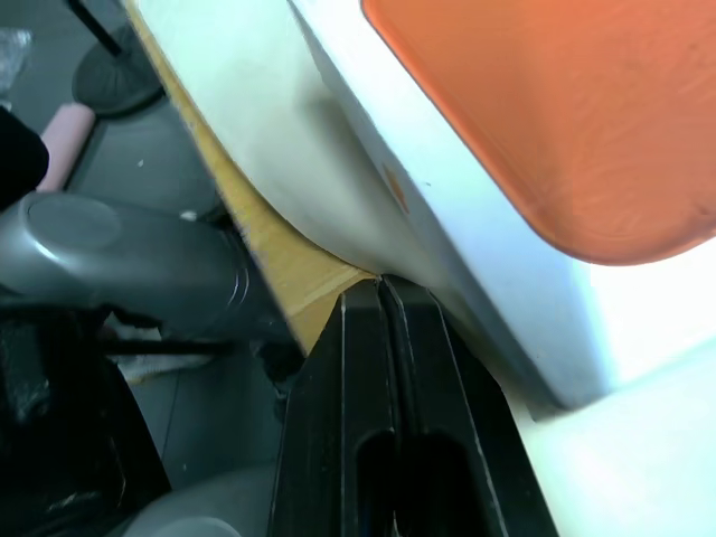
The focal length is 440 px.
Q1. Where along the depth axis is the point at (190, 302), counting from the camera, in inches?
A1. around 14.5 in

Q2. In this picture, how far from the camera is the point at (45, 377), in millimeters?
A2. around 254 mm

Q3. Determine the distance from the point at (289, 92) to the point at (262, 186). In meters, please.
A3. around 0.026 m

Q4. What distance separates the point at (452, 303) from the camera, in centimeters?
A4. around 7.1 cm

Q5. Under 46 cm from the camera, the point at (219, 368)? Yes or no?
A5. no

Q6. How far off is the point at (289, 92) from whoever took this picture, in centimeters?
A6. around 11.7 cm

